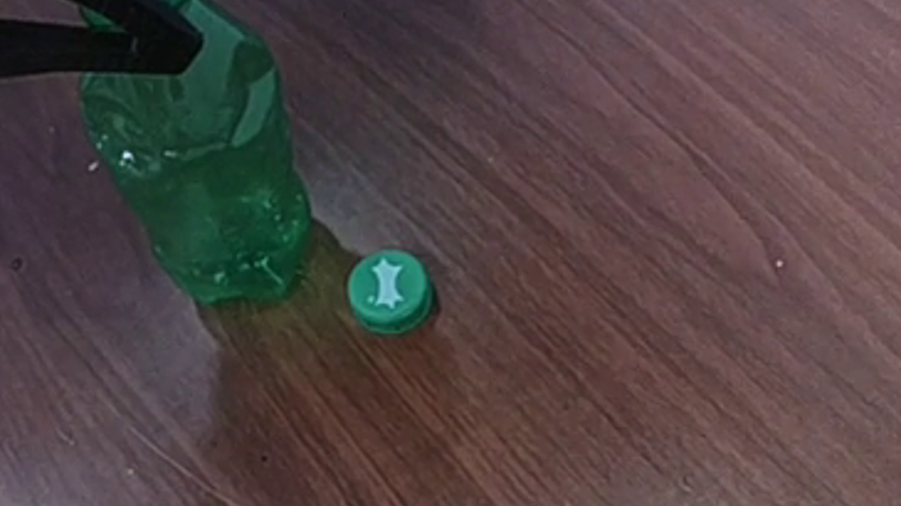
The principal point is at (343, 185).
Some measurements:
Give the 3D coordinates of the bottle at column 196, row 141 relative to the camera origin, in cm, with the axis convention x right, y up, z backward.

(-4.2, 1.2, -24.1)

